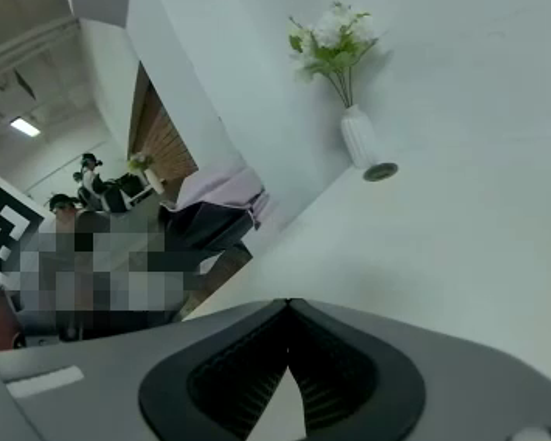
The estimated depth of the spot at [393, 193] from the camera is 13.1 in.
The range from the camera to the umbrella seen at [211, 202] is 9.5 in.
The spot at [180, 302] has a depth from the camera of 8.1 in.
